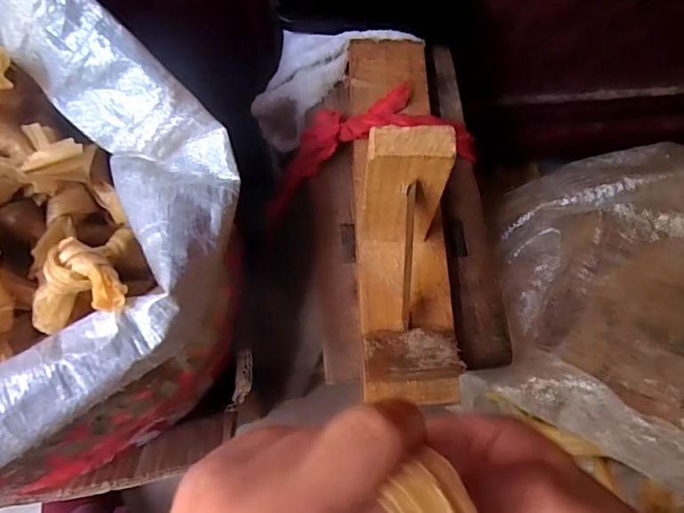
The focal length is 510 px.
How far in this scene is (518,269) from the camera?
0.412 metres

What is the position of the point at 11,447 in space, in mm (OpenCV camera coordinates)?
(-127, 74, 196)

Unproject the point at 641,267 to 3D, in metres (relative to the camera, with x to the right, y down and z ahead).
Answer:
(0.233, 0.009, 0.395)

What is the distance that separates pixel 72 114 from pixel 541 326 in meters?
0.354

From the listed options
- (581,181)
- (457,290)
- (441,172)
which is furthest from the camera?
(581,181)

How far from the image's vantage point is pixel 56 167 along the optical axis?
26.5cm

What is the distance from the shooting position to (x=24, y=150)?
0.269m

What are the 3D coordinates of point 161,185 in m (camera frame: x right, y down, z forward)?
(-0.092, -0.036, 0.259)

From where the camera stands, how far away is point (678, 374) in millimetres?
320

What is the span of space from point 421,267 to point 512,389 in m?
0.097

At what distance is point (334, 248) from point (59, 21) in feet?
0.674

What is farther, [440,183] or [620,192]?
[620,192]

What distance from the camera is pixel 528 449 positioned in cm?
21.2

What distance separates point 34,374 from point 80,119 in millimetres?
142

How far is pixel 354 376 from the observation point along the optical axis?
0.330 metres

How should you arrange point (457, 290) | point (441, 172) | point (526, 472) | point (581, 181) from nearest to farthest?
point (526, 472), point (441, 172), point (457, 290), point (581, 181)

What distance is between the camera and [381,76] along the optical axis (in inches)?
15.14

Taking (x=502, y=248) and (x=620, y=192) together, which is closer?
(x=620, y=192)

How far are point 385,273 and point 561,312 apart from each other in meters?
0.165

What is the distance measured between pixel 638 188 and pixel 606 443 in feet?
0.602

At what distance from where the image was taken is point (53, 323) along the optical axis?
0.244m

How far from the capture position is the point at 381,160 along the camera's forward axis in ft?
0.833

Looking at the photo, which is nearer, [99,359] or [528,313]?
[99,359]
